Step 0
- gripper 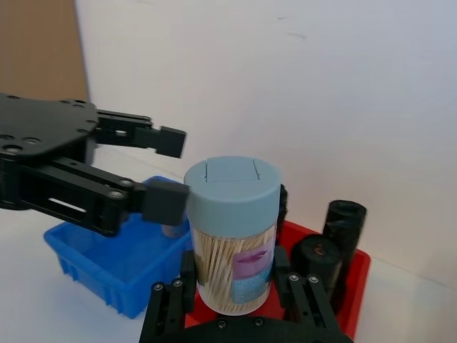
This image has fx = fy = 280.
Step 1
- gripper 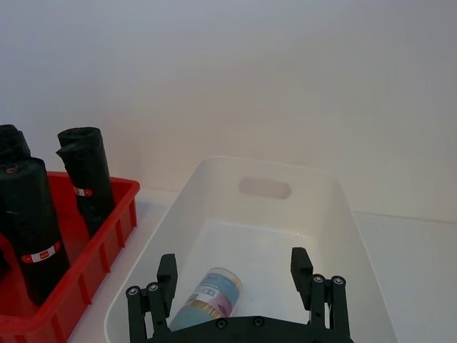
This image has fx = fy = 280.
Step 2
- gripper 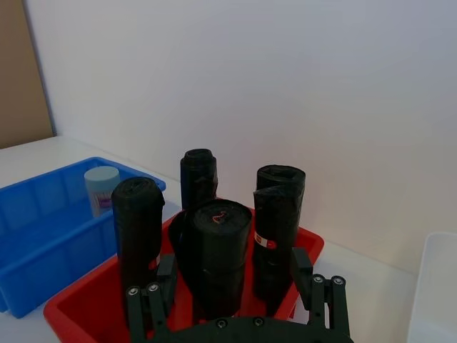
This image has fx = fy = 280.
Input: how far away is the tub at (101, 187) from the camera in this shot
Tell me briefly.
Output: 41.0 cm, roughly.
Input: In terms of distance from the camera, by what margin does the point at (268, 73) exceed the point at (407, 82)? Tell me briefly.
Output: My estimate is 8.7 cm.
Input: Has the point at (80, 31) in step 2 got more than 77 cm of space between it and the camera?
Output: nope
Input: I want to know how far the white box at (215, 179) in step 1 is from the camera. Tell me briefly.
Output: Close to 42.4 cm.
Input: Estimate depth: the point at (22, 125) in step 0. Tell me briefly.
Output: It's 12.2 cm away.
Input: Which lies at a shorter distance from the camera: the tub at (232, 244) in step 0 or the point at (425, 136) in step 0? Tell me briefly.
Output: Should be the tub at (232, 244) in step 0.
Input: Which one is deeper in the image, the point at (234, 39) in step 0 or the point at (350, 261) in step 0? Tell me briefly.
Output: The more distant is the point at (234, 39) in step 0.
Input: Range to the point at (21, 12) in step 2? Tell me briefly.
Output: Its depth is about 65.6 cm.
